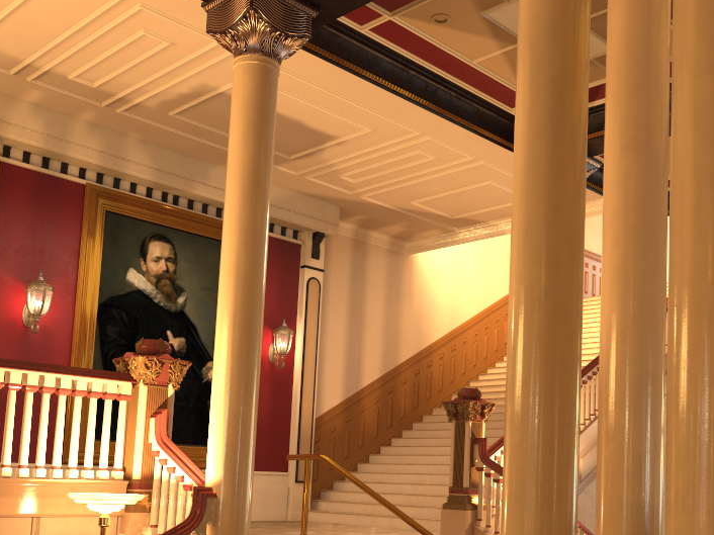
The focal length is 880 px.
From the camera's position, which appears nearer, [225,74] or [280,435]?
[225,74]

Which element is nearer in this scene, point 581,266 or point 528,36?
point 581,266

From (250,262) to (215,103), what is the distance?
4.10 m

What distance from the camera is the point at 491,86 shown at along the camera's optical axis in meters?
9.27

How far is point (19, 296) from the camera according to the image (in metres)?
10.6

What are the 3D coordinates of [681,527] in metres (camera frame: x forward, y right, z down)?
(3.23, 1.27, 1.00)

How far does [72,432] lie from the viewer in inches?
278

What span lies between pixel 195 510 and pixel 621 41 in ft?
13.6

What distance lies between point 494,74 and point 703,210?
576 centimetres

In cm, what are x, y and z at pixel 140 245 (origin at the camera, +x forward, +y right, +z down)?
(1178, -280, -26)

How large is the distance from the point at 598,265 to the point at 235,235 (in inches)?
577

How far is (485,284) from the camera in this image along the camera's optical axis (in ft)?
56.0

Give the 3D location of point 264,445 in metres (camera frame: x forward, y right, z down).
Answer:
(12.64, -1.31, 2.57)

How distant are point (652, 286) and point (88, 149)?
822 cm

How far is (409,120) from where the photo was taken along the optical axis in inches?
415

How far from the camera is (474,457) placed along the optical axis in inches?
401

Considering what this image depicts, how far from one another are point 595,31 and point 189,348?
6676 millimetres

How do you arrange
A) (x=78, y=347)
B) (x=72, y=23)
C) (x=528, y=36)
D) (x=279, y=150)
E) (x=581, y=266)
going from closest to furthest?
(x=581, y=266) < (x=528, y=36) < (x=72, y=23) < (x=78, y=347) < (x=279, y=150)

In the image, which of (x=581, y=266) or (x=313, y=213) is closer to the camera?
(x=581, y=266)

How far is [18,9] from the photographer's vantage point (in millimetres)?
8664

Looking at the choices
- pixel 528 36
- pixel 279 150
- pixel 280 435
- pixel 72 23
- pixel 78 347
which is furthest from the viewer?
pixel 280 435

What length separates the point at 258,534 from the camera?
31.0 feet

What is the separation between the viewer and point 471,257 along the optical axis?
664 inches
